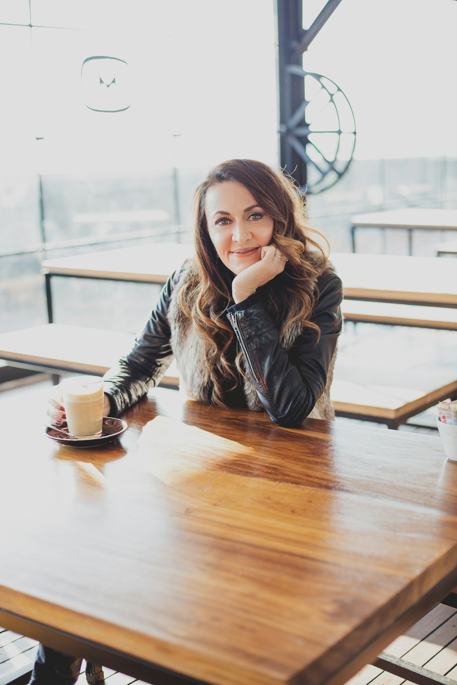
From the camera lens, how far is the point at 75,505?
1.12m

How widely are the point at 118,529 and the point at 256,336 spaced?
0.68 metres

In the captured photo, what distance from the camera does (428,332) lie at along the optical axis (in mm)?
6176

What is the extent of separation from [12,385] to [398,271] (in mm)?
2772

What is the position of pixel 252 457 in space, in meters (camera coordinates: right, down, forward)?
(0.04, 0.20, 1.29)

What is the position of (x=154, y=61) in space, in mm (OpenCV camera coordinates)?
(-499, -1886, 4867)

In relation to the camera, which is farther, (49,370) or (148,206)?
(148,206)

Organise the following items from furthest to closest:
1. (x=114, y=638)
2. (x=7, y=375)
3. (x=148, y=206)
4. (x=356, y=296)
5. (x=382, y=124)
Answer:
(x=382, y=124)
(x=148, y=206)
(x=7, y=375)
(x=356, y=296)
(x=114, y=638)

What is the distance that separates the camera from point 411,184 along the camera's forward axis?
8.54 m

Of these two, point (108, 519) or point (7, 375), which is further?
point (7, 375)

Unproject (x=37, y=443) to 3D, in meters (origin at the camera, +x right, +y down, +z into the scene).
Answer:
(-0.38, 0.20, 1.42)

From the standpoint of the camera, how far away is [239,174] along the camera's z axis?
172cm

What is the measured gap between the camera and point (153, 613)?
2.63 feet

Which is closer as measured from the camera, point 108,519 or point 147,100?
point 108,519

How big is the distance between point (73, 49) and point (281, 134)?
1.75m

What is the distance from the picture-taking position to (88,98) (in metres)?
4.60

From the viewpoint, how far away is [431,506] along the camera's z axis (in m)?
1.06

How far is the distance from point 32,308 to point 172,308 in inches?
151

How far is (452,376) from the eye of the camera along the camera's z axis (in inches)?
109

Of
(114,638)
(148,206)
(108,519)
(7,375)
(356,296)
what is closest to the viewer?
(114,638)

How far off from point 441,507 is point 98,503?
52 cm

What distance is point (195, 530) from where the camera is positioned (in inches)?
39.5

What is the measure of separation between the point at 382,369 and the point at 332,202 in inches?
230
